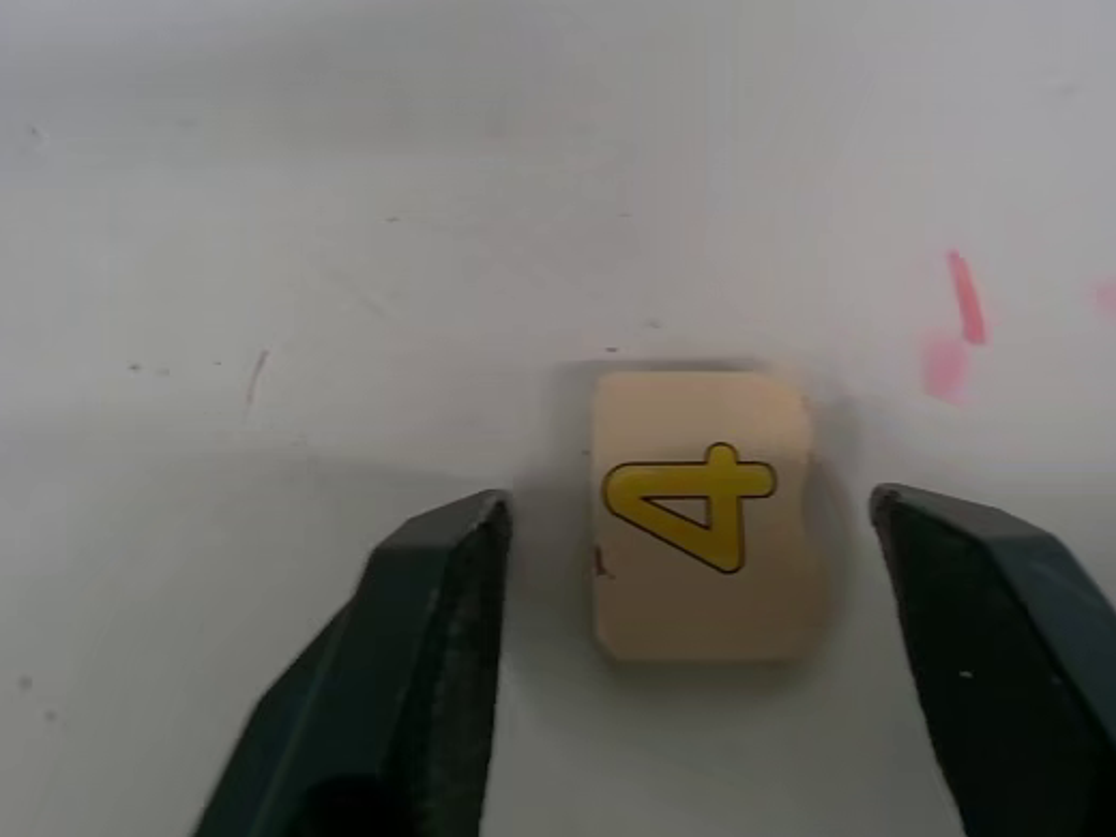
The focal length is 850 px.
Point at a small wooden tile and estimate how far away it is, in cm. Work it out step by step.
Position in the image: (705, 563)
Endpoints: (709, 372), (709, 659)
Apparent size = 659 - 372 = 287 px
Real size ≈ 3.6 cm
Depth = focal length × real size / apparent size = 850 × 3.6 / 287 = 10.7 cm
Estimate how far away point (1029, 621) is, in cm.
6.6
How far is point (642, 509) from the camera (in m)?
0.102
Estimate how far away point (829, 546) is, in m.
0.105
